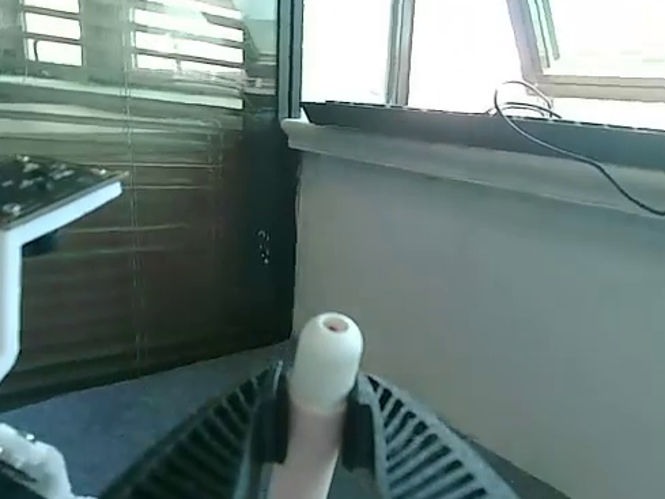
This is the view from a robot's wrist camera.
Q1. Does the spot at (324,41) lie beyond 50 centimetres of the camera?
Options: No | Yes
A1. Yes

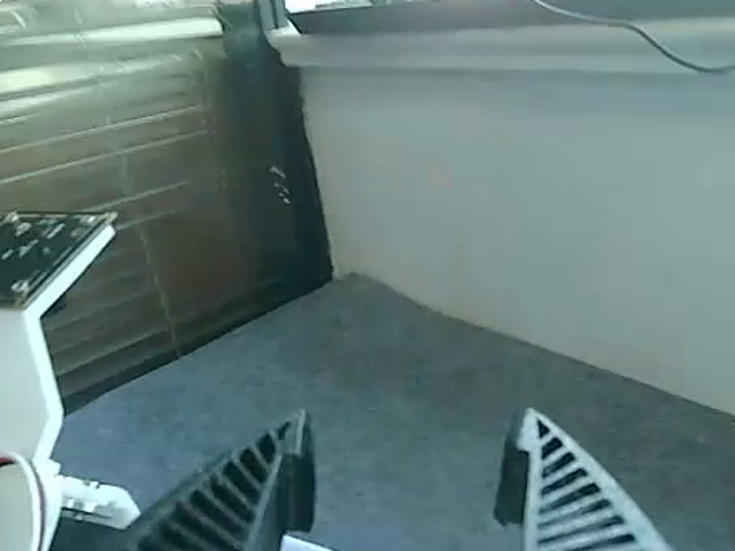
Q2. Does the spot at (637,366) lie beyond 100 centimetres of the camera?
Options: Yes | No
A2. No

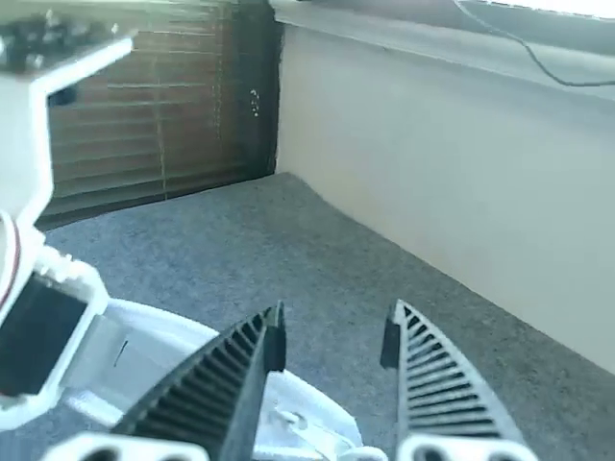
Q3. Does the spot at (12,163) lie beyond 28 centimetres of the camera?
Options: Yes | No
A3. No

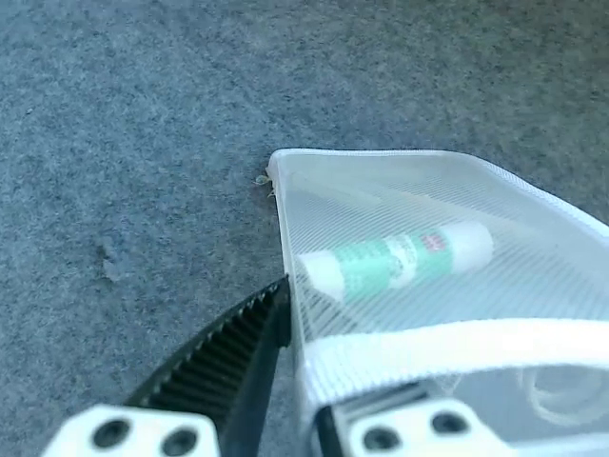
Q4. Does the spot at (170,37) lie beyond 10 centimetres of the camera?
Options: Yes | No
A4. Yes

